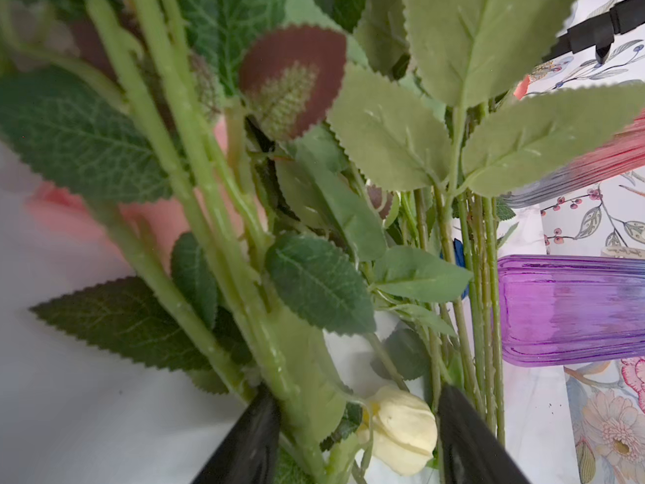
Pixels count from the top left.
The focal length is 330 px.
[request] What's the depth of the cream bud at column 400, row 431 in this frame?
[reply] It's roughly 152 mm from the lens.
[request] Next: point column 298, row 181 or point column 477, row 396, which is closer to the camera?
[reply] Point column 298, row 181 is the nearer one.
[request] From the camera, how far is point column 17, row 229?
[reply] About 96 mm.
[request] In this picture, how far from the camera is point column 639, row 194?
[reply] Depth: 574 mm.
[request] How far is point column 49, row 372 located from the cream bud at column 400, row 431?
[reply] 129 mm
[request] Between point column 298, row 181 and point column 17, row 229, what's the distance?
[reply] Around 73 mm, point to point.
[request] So how far away from us is point column 108, row 373 in this picture?
[reply] Its depth is about 106 mm.
